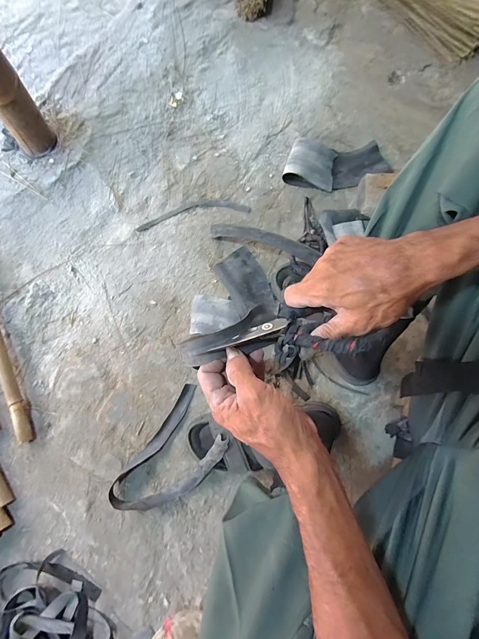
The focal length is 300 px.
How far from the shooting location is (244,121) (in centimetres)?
81.7

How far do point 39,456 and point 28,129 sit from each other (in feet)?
2.324

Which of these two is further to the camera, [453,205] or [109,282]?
[109,282]

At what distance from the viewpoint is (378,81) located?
0.839 meters

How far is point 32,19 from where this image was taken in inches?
52.16

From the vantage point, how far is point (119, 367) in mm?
637

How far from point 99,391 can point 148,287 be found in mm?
251

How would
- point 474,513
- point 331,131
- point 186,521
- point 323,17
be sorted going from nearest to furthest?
point 474,513 < point 186,521 < point 331,131 < point 323,17

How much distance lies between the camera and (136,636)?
1.721 feet

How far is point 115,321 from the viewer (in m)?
0.666

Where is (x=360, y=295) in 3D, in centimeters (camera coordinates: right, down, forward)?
(10.9, -2.1, 28.3)

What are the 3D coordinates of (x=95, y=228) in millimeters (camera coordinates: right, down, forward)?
(-347, -215, 730)

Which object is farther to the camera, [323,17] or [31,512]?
[323,17]

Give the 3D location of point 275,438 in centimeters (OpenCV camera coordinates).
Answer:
(3.1, 10.5, 26.2)

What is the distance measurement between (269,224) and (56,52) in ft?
4.244

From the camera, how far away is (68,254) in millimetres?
711

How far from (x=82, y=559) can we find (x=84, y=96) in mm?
1063

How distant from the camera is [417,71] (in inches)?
32.93

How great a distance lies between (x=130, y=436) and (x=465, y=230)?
0.622 metres

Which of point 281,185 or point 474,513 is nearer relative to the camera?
point 474,513

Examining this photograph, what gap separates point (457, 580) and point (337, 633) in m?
0.146

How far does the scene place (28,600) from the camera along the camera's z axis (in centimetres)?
53.5

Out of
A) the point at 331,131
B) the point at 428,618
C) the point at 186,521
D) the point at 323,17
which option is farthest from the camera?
the point at 323,17
